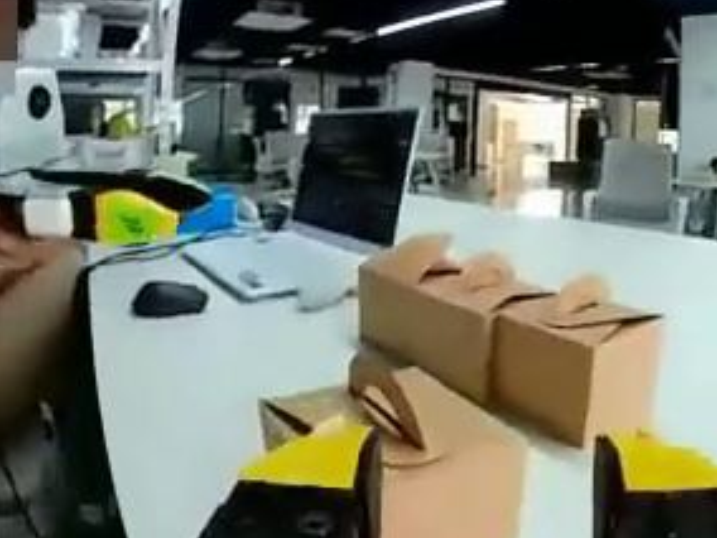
Point (453, 506) vs point (170, 311): is the first one nearer the camera? yes
between point (422, 463) and point (225, 157) which is further from camera
Tell me briefly. Depth comparison of point (422, 463) and point (225, 157): the farther is point (225, 157).
Need depth of point (193, 253) from the camera. Tell me briefly. The distance from the camera to point (193, 253) is 90.7 centimeters.
Which object has the greater depth, point (417, 26) or point (710, 491)? Tell me briefly. Of point (417, 26) and point (710, 491), the one sitting further away is point (417, 26).
How long would a straight line from point (417, 26) to point (193, 253) be? Tell me briefly. Measured in 3D, the distance from point (417, 26) to point (193, 253) is 505.5 centimeters.
